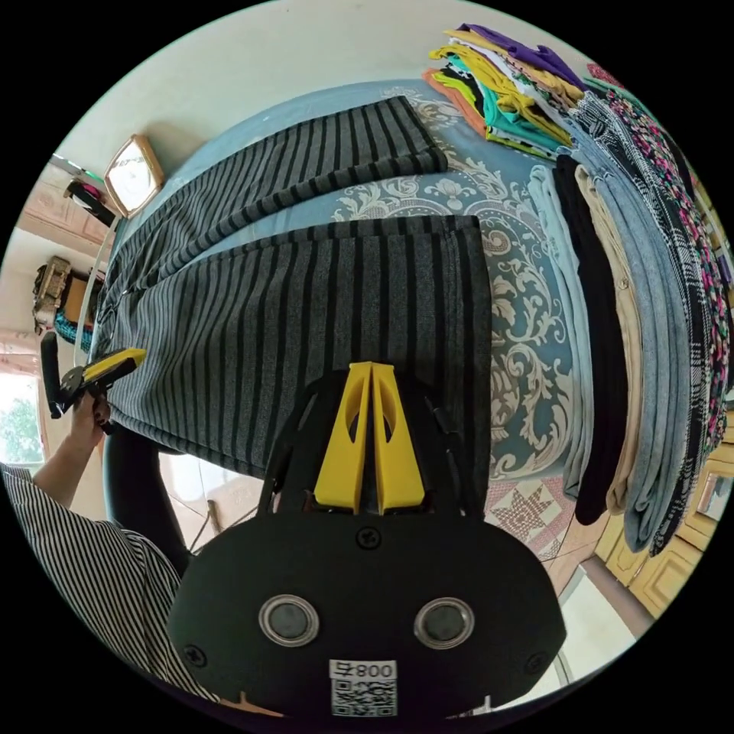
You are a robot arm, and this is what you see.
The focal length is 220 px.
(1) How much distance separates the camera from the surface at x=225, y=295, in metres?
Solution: 0.220 metres
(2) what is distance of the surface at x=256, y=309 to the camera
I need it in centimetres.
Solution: 20.2 centimetres
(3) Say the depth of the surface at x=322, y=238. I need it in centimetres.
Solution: 19.7 centimetres
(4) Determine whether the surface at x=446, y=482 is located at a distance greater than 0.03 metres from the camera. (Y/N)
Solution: Y
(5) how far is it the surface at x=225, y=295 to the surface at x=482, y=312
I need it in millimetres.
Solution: 280 millimetres
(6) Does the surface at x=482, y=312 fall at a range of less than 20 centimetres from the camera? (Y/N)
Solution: Y
